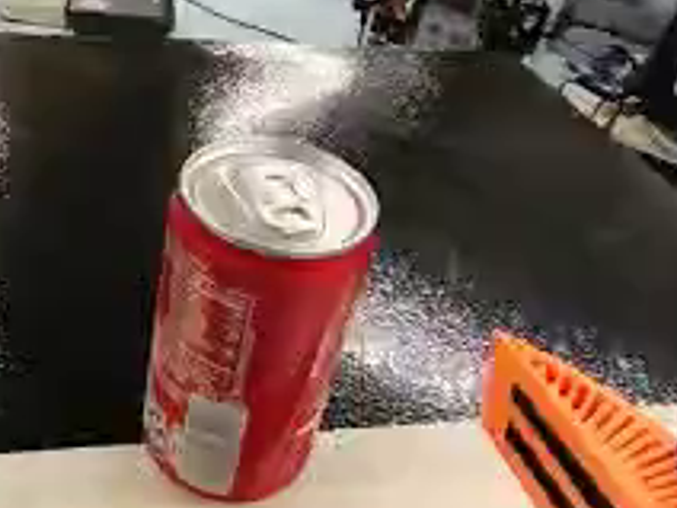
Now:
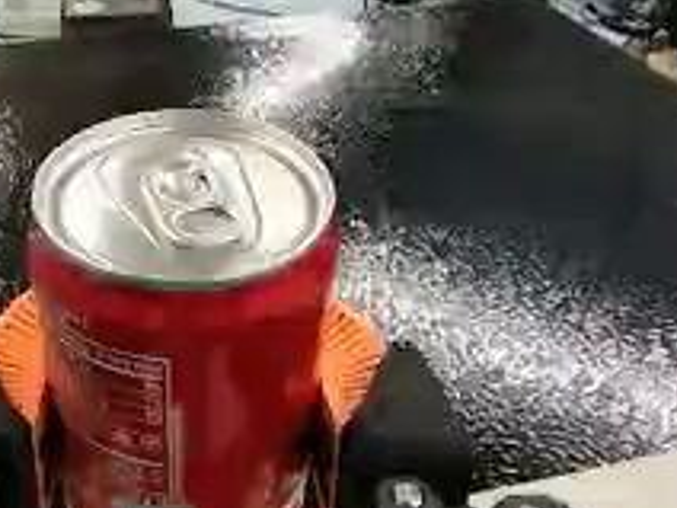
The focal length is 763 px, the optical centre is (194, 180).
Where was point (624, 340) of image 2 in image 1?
[540, 335]
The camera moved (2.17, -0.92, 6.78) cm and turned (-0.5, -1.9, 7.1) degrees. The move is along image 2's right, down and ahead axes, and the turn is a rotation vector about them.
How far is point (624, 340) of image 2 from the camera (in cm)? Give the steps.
Match in image 1: (540, 335)
Lens distortion: small
Corrected for the turn = (540, 335) rotated by (0.5, 1.9, -7.1) degrees = (587, 284)
Disparity in y = 284 - 340 = -56 px
Pixels from centre = 284 - 180 = 104 px
Depth = (focal length * move down - pixels from centre * move ahead) / disparity = (763 * (-0.92) - 104 * 6.78) / (-56) = (-701.96 - 705.12) / (-56) = -1407.08 / (-56) = 25.1 cm
